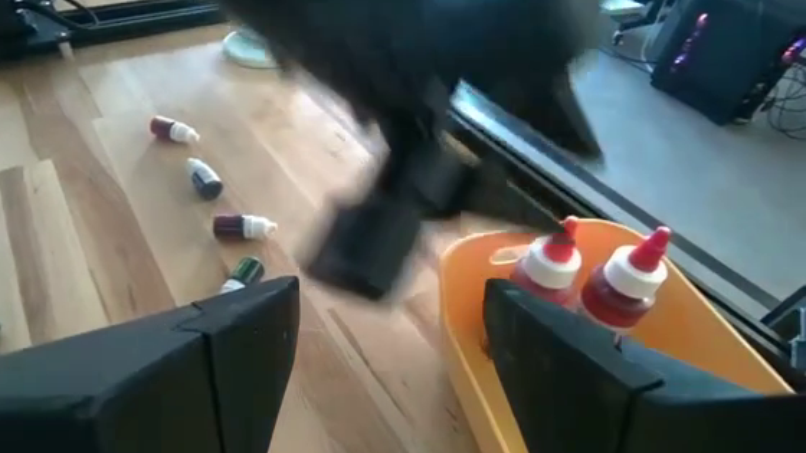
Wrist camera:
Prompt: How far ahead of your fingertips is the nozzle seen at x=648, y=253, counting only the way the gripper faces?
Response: 12.6cm.

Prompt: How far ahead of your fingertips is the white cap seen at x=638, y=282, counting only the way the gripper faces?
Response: 12.5cm.

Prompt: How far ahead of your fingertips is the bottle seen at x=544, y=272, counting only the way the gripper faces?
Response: 12.9cm.

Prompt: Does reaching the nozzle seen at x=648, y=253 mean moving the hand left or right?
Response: Right.

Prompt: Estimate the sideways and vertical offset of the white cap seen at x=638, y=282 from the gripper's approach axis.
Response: Right: 14.2cm, down: 6.5cm.

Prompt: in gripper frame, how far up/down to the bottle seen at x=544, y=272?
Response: Down: 6.1cm.

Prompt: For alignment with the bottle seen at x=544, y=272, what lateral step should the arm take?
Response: Right: 9.2cm.

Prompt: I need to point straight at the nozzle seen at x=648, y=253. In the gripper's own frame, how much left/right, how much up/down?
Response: Right: 14.4cm, down: 4.8cm.

